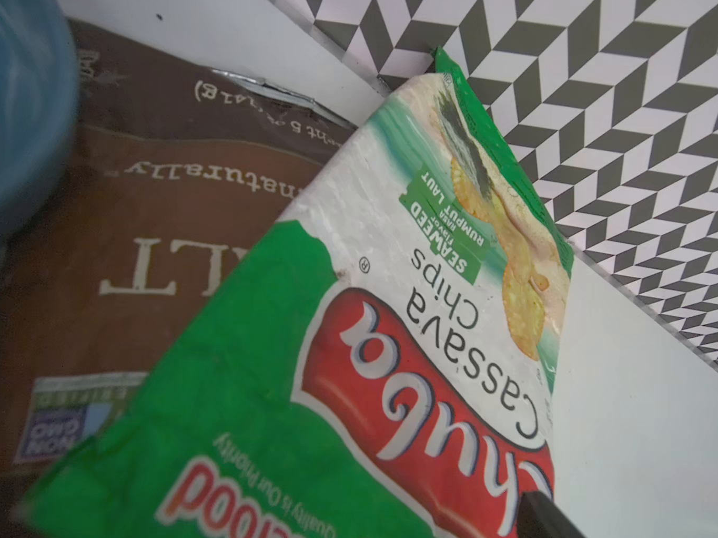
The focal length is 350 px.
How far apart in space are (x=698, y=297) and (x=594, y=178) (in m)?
0.208

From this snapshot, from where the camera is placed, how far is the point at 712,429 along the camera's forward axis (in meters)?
0.371

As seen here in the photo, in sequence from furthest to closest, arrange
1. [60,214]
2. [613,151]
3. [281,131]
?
[613,151] → [281,131] → [60,214]

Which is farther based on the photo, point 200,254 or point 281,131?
point 281,131

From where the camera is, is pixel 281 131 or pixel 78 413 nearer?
pixel 78 413

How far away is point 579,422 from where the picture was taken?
25.4cm

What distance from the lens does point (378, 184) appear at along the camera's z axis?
0.524 feet

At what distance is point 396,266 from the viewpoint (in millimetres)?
145

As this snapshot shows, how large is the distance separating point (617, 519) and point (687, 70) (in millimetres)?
285

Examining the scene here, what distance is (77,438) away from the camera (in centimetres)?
8.7

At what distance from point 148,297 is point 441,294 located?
4.34 inches

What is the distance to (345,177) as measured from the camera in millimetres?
149

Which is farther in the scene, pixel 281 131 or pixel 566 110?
pixel 566 110

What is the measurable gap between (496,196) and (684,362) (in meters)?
0.371

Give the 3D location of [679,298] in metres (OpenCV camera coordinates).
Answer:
(0.344, 0.029, 0.360)

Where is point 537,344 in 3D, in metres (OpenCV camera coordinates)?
(0.103, 0.041, 0.197)

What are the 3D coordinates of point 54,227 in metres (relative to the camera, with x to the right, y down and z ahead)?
(-0.090, -0.011, 0.112)

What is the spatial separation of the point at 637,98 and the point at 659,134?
3.6 cm

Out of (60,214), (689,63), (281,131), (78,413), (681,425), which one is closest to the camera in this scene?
(78,413)

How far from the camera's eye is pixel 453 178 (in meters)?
0.206

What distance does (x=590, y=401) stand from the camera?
0.271 metres

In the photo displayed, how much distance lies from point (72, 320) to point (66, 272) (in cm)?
1.5

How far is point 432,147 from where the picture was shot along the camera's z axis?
20.2 cm
